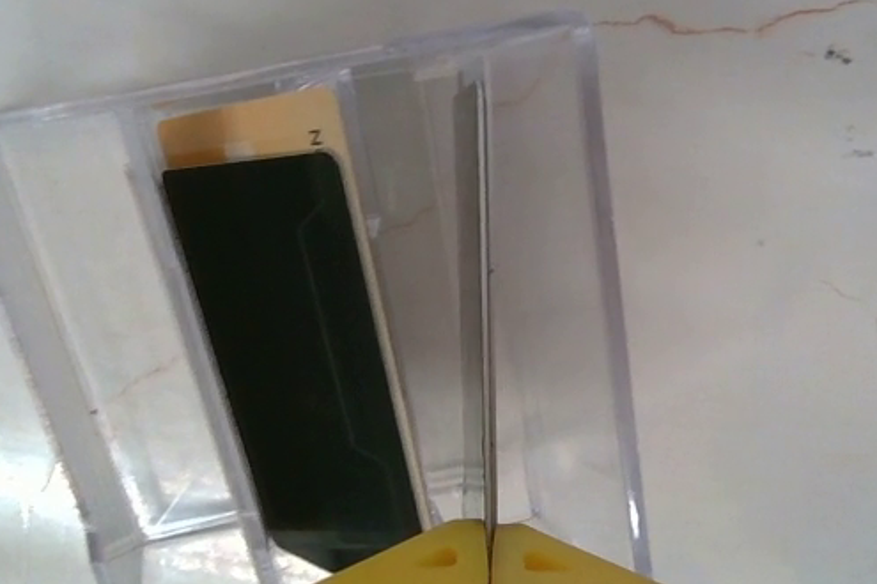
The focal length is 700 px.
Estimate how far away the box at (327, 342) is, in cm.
16.6
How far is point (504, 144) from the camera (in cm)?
15.6
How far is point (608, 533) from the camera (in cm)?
18.9
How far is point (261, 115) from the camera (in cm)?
10.9
